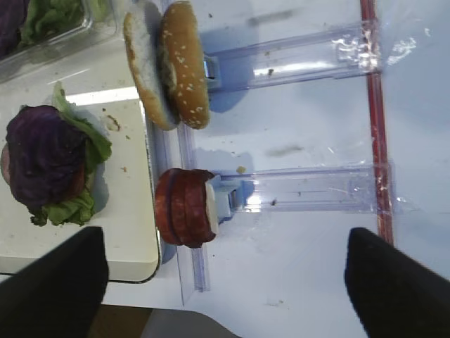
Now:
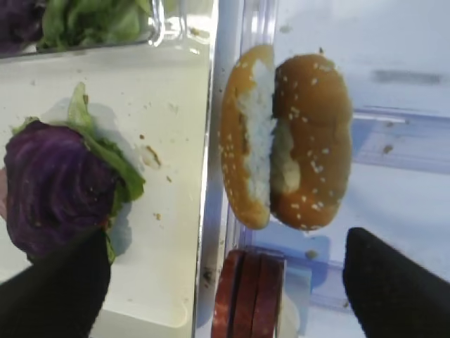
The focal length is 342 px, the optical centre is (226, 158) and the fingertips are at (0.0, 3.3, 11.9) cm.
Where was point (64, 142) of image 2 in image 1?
[44, 115]
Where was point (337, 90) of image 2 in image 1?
[186, 11]
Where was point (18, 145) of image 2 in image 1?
[14, 124]
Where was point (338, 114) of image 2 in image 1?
[188, 22]
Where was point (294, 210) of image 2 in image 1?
[181, 98]
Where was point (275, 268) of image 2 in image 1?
[201, 171]
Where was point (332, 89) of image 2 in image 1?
[182, 11]
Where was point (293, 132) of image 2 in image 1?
[166, 45]
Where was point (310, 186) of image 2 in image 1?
[181, 74]
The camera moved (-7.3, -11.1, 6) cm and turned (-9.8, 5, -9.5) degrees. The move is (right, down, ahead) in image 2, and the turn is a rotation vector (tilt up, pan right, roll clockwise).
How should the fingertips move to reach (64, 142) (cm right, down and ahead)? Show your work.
Match in image 1: (44, 115)
Lens distortion: small
Without the rotation = (44, 115) rotated by (9.8, -5, 9.5) degrees = (10, 14)
Parallax in y = 14 - 142 = -128 px
Pixels from centre = 14 - 158 = -144 px
Depth = (focal length * move down - pixels from centre * move ahead) / parallax = (342 * (-11.1) - (-144) * 6) / (-128) = (-3796.2 - (-864)) / (-128) = -2932.2 / (-128) = 22.9 cm
Right of the camera = (x - centre x) * depth / focal length = (64 - 226) * 22.9 / 342 = -10.8 cm
Down from the camera = (y - centre y) * depth / focal length = (142 - 158) * 22.9 / 342 = -1.1 cm
Offset = (right, down, depth) - fingertips = (-10.8, -1.1, 22.9) - (0.0, 3.3, 11.9) = (-10.8, -4.4, 11.0) cm
Between the fingers? no
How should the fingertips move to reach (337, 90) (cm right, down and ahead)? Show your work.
Match in image 1: (186, 11)
Lens distortion: small
Without the rotation = (186, 11) rotated by (9.8, -5, 9.5) degrees = (183, -75)
Parallax in y = -75 - 90 = -165 px
Pixels from centre = -75 - 158 = -233 px
Depth = (focal length * move down - pixels from centre * move ahead) / parallax = (342 * (-11.1) - (-233) * 6) / (-165) = (-3796.2 - (-1398)) / (-165) = -2398.2 / (-165) = 14.5 cm
Right of the camera = (x - centre x) * depth / focal length = (337 - 226) * 14.5 / 342 = 4.7 cm
Down from the camera = (y - centre y) * depth / focal length = (90 - 158) * 14.5 / 342 = -2.9 cm
Offset = (right, down, depth) - fingertips = (4.7, -2.9, 14.5) - (0.0, 3.3, 11.9) = (4.7, -6.2, 2.6) cm
Between the fingers? no
